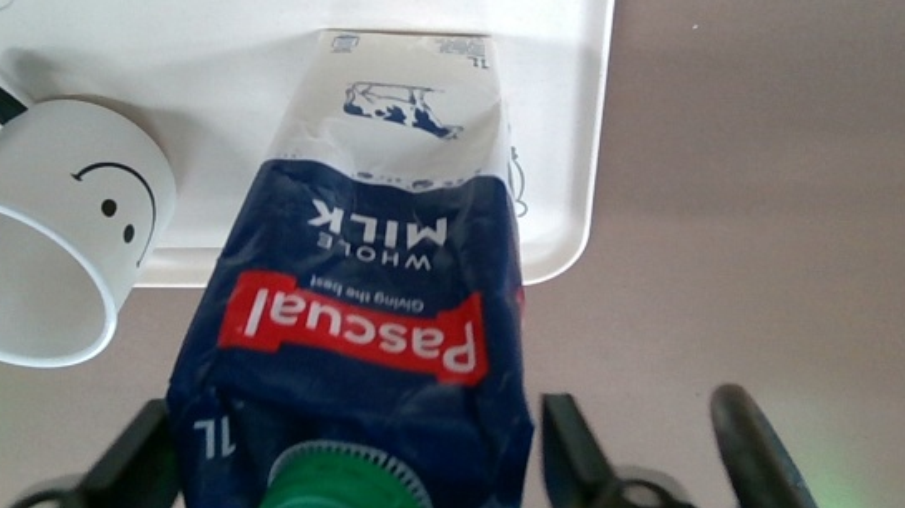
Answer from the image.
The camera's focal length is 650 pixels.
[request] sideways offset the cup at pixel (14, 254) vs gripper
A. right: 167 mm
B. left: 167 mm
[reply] B.
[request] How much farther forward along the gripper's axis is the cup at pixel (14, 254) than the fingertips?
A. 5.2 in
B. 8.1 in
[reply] A.
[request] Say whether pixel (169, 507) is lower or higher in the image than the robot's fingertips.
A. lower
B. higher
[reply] A.
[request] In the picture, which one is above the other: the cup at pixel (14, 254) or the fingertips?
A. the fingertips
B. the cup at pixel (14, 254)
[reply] B.
